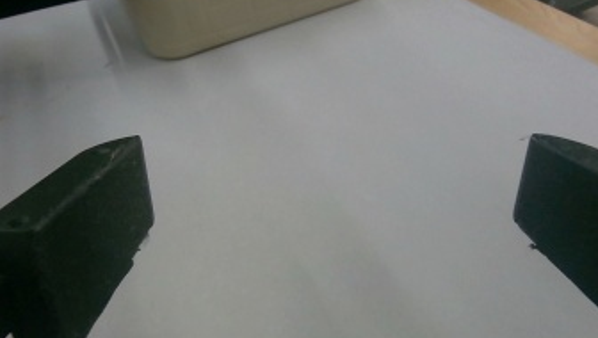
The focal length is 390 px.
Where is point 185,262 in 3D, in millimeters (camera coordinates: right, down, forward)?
(-65, 54, 225)

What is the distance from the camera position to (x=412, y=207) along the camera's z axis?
0.242 metres

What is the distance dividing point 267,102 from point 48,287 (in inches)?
10.41

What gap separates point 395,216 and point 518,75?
189 millimetres

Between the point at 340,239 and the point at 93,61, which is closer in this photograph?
the point at 340,239

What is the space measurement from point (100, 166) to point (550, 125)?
0.308 meters

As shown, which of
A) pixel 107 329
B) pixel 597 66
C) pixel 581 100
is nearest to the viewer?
pixel 107 329

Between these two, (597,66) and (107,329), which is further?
(597,66)

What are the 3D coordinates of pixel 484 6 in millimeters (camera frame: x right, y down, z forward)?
(219, -191, 443)

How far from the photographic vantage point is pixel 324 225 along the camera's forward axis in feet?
0.777

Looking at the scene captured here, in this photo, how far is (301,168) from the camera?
26.7cm

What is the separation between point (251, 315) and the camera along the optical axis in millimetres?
203

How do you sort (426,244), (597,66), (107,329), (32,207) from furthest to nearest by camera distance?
(597,66), (426,244), (107,329), (32,207)

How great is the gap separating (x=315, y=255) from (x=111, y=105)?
0.713 ft

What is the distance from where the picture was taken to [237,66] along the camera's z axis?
34.9 centimetres

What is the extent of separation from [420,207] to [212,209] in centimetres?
13.1

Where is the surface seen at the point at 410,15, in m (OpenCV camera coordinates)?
(0.116, -0.161, 0.397)

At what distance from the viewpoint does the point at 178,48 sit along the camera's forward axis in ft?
1.144

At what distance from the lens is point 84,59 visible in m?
0.369

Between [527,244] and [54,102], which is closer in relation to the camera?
[527,244]

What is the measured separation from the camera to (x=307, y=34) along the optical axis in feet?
1.246

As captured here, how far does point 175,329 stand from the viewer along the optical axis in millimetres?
200

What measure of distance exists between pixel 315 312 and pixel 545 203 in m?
0.144
